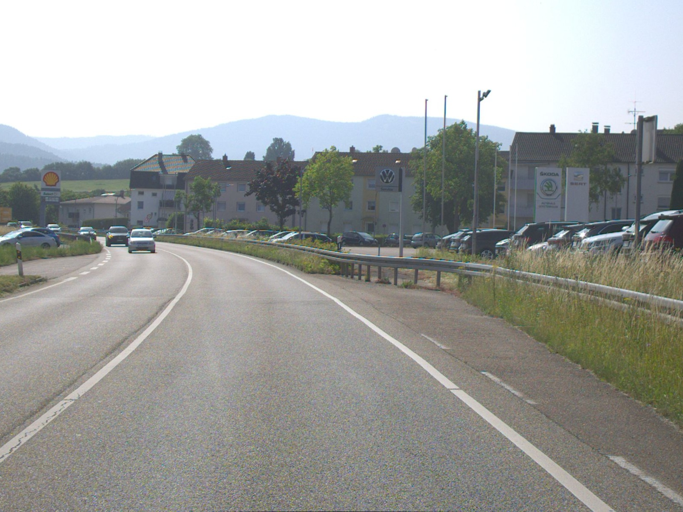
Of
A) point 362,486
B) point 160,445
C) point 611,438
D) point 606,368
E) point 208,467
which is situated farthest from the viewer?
point 606,368

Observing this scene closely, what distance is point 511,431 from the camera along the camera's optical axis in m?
11.5

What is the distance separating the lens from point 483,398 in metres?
13.7

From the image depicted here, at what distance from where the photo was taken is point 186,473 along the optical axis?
30.6ft

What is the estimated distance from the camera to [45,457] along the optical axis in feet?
32.7

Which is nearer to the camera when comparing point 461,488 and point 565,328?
point 461,488

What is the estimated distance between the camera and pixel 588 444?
10.8m

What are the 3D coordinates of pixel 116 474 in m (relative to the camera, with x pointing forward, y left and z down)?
(9.27, 1.43, 1.38)

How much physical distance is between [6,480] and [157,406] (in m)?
3.88

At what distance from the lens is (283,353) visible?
18655 millimetres

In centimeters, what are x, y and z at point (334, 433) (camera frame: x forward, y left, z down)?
(1129, 6, 136)

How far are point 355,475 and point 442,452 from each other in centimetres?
119

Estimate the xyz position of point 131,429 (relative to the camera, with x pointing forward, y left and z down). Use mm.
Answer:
(11428, 1645, 1346)

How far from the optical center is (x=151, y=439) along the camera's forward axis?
35.5 feet

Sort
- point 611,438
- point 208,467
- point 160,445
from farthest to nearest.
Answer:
point 611,438, point 160,445, point 208,467

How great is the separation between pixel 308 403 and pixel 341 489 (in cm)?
436

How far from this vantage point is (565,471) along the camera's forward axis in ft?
31.3

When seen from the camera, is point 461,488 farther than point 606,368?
No

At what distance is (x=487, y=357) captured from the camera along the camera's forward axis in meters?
18.5

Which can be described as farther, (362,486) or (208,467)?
(208,467)

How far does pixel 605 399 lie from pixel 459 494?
5670 millimetres

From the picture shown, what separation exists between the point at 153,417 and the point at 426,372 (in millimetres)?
4736

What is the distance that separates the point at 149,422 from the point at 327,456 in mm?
2163
